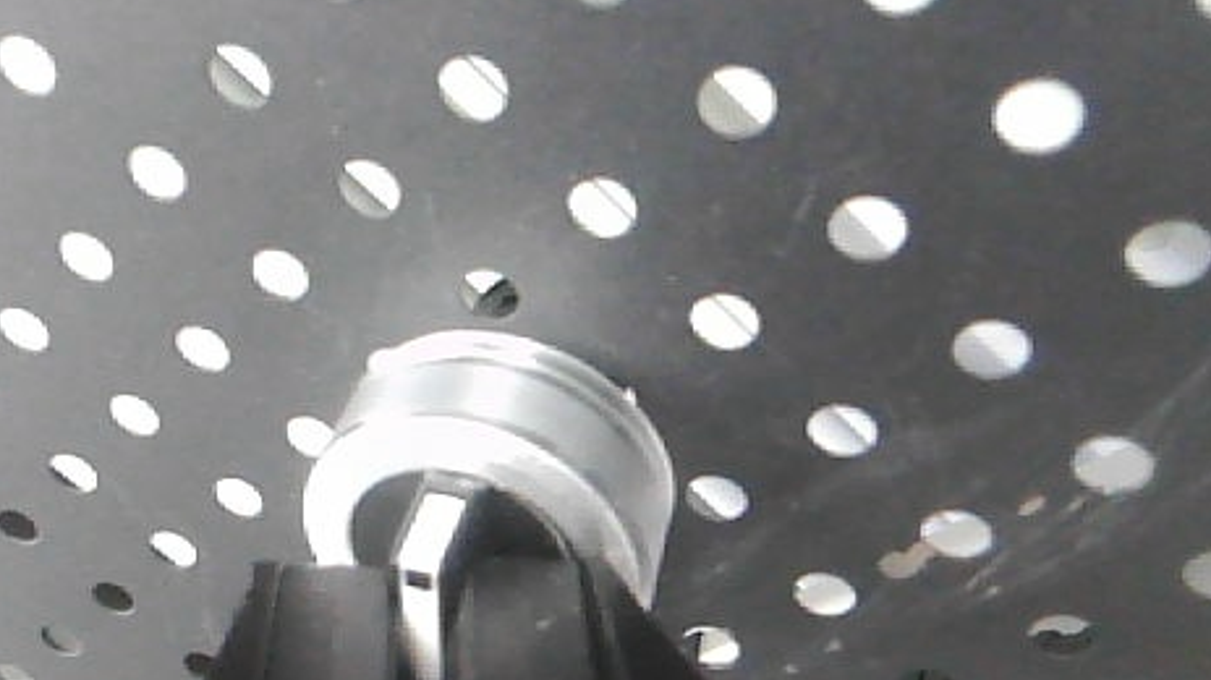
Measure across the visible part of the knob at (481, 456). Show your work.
Real size ≈ 4.0 cm
Opposite edges: (330, 435), (677, 484)
Size in pixels = √((677 - 330)² + (484 - 435)²) = 350 px
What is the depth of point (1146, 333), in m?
0.123
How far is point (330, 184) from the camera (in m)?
0.144
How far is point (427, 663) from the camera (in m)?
0.101
